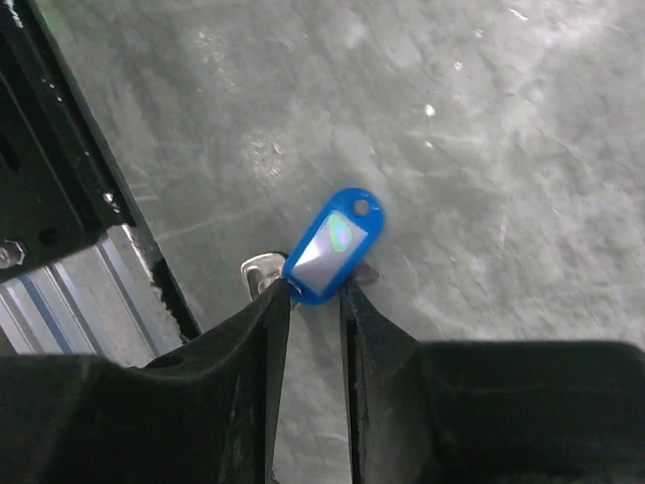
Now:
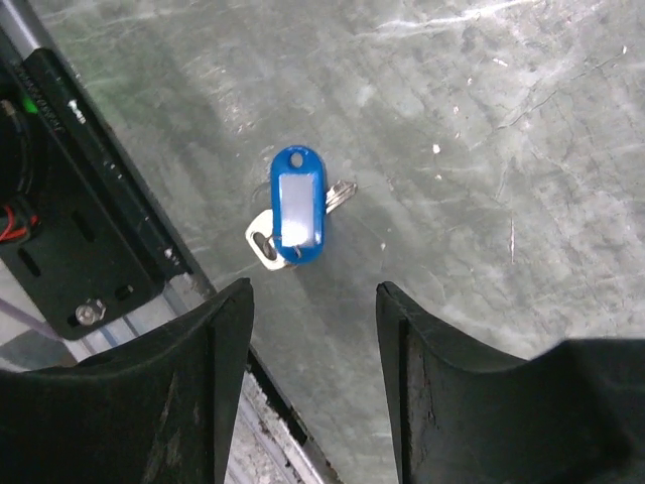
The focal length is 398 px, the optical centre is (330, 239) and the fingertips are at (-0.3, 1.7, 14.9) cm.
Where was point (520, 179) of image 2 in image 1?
[521, 159]
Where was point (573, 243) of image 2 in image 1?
[571, 241]
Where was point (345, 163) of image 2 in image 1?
[322, 115]
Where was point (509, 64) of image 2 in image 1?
[527, 17]
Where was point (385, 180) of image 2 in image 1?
[366, 141]
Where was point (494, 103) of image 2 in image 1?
[504, 63]
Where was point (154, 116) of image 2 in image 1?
[107, 31]
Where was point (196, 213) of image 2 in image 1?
[144, 154]
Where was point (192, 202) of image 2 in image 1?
[142, 140]
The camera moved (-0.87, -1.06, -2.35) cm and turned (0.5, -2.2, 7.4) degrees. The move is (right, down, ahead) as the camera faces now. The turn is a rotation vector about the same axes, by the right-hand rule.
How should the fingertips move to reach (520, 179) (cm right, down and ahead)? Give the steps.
In image 1: (521, 159)
Lens distortion: small
Without the rotation = (521, 159) rotated by (-0.5, 2.2, -7.4) degrees = (528, 136)
Shift in y = 136 - 179 = -43 px
Pixels from centre = 136 - 239 = -103 px
Depth = (focal length * move down - pixels from centre * move ahead) / shift = (398 * (-1.06) - (-103) * (-2.35)) / (-43) = (-421.88 - 242.05) / (-43) = -663.93 / (-43) = 15.4 cm
Right of the camera = (x - centre x) * depth / focal length = (520 - 330) * 15.4 / 398 = 7.4 cm
Down from the camera = (y - centre y) * depth / focal length = (179 - 239) * 15.4 / 398 = -2.3 cm
From the fingertips = (right, down, depth) - fingertips = (7.4, -2.3, 15.4) - (-0.3, 1.7, 14.9) = (7.7, -4.0, 0.5) cm
Between the fingers? no
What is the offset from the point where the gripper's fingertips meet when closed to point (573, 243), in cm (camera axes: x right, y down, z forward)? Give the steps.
In image 1: (571, 241)
Lens distortion: small
Without the rotation = (571, 241) rotated by (-0.5, 2.2, -7.4) degrees = (591, 212)
Shift in y = 212 - 243 = -31 px
Pixels from centre = 212 - 239 = -27 px
Depth = (focal length * move down - pixels from centre * move ahead) / shift = (398 * (-1.06) - (-27) * (-2.35)) / (-31) = (-421.88 - 63.45) / (-31) = -485.33 / (-31) = 15.7 cm
Right of the camera = (x - centre x) * depth / focal length = (573 - 330) * 15.7 / 398 = 9.6 cm
Down from the camera = (y - centre y) * depth / focal length = (243 - 239) * 15.7 / 398 = 0.2 cm
From the fingertips = (right, down, depth) - fingertips = (9.6, 0.2, 15.7) - (-0.3, 1.7, 14.9) = (9.9, -1.5, 0.8) cm
Between the fingers? no
